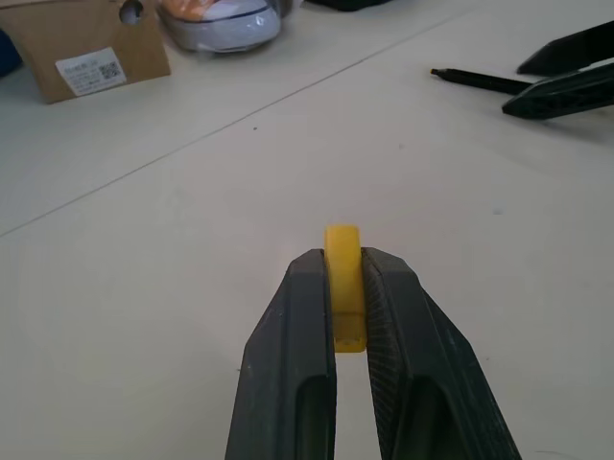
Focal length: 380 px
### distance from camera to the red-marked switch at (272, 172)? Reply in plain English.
I don't see a red-marked switch.

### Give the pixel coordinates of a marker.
(475, 80)

